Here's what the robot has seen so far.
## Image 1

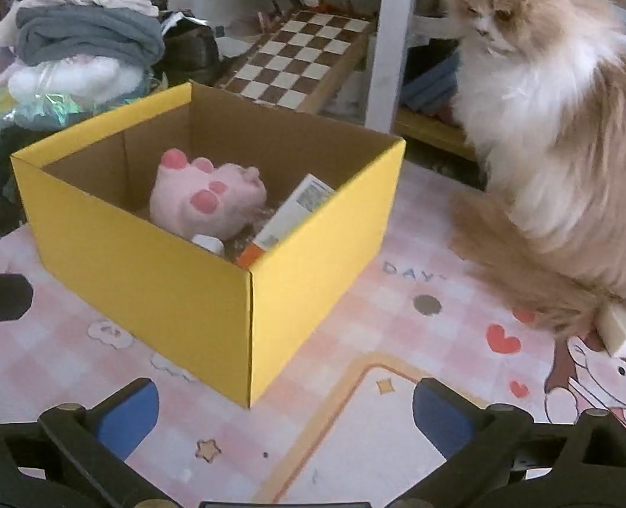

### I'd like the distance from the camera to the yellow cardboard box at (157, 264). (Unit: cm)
I'd say 23.1 cm.

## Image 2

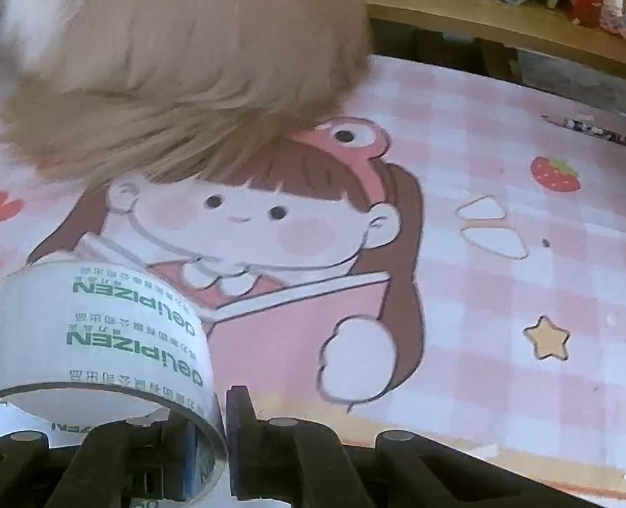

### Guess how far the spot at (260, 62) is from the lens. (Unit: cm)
Roughly 29.1 cm.

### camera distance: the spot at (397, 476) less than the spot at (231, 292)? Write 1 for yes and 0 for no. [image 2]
1

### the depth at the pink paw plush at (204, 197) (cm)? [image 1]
Somewhere near 33.5 cm.

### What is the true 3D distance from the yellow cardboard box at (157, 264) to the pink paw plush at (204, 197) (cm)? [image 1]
The distance is about 11.6 cm.

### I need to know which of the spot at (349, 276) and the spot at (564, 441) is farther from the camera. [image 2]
It's the spot at (349, 276).

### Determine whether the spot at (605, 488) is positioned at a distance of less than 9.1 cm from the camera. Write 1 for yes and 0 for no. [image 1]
1

